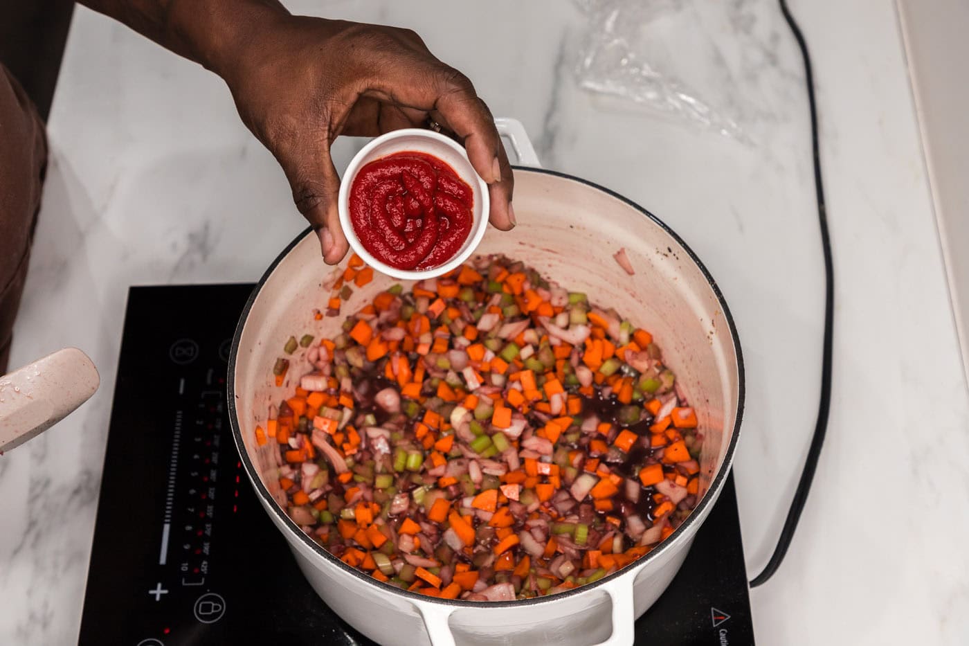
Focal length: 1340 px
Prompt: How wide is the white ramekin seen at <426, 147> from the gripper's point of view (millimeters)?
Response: I'd say 64mm.

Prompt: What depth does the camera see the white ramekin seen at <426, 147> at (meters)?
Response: It's roughly 0.608m from the lens.

